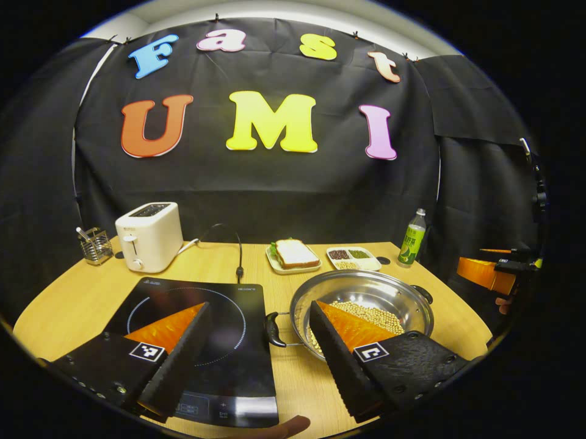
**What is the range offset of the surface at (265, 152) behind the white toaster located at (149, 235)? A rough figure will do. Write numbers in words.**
Thirty-one centimetres.

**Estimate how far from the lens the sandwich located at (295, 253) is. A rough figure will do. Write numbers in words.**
Fifty-two centimetres.

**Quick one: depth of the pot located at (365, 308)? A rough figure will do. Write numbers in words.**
Thirty-three centimetres.

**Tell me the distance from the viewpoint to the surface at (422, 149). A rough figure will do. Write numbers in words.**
Seventy-two centimetres.

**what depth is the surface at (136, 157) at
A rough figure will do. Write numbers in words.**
Fifty-two centimetres.

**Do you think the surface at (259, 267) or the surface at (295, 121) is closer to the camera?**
The surface at (259, 267).

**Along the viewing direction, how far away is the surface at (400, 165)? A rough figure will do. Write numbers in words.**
Seventy-three centimetres.

